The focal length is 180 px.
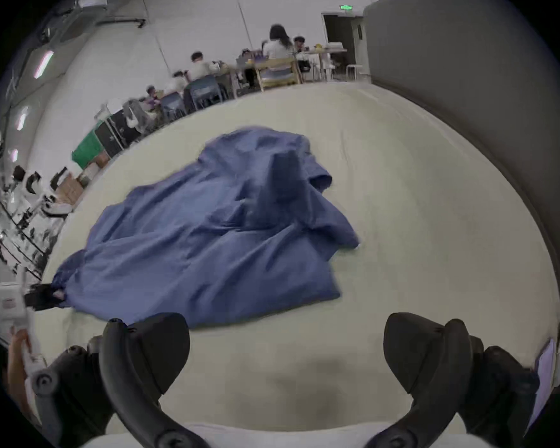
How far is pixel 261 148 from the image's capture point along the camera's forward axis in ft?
0.887

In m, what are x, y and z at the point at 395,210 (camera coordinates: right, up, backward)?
(0.134, 0.017, -0.183)

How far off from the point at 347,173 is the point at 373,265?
14.3 centimetres

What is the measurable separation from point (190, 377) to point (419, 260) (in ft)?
0.803

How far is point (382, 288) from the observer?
5.32 inches

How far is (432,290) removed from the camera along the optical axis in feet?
0.390

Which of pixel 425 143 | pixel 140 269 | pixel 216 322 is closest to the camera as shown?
pixel 216 322

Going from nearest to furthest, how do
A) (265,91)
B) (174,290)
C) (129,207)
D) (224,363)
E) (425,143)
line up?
(224,363) < (174,290) < (425,143) < (129,207) < (265,91)

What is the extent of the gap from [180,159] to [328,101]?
0.492 m

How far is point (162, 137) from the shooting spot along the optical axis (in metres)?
0.737

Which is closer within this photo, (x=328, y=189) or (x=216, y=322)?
(x=216, y=322)

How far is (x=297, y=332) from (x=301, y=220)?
0.350 ft

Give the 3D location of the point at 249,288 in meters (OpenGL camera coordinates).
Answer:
(-0.027, -0.057, -0.151)

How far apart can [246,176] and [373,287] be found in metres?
0.212

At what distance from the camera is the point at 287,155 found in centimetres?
16.8

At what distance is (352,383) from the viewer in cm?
9.2

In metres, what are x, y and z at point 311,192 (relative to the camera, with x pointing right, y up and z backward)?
(0.033, 0.033, -0.185)

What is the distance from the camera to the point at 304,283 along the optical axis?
0.148 metres

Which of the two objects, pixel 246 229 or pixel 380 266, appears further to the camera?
pixel 246 229

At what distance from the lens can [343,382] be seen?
0.308 ft

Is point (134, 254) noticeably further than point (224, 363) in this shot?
Yes

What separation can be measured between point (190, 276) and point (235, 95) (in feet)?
11.797

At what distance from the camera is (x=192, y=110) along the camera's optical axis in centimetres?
277.6
